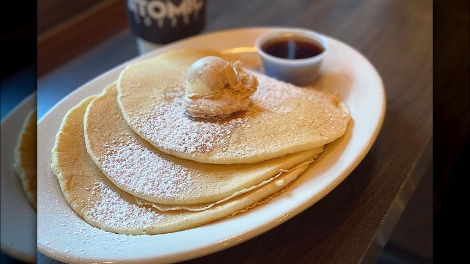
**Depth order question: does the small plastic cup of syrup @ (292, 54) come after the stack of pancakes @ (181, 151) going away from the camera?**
yes

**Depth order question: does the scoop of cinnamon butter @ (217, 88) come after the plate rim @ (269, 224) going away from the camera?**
yes

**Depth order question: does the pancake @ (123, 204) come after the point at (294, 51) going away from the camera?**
no

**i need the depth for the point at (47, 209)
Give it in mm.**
around 384 mm

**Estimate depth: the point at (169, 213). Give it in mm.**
around 389 mm

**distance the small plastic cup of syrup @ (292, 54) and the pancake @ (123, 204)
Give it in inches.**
around 9.2 in

